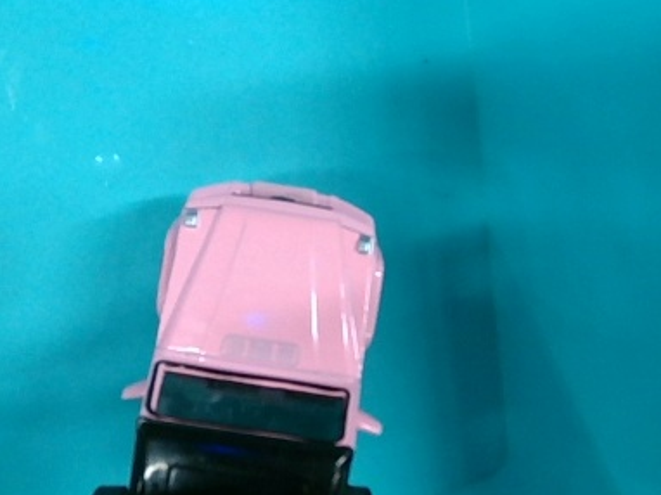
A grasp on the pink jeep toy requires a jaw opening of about 1.9 inches.
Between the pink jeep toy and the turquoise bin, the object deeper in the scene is the turquoise bin.
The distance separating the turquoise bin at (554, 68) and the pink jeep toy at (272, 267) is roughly 3.6 inches.
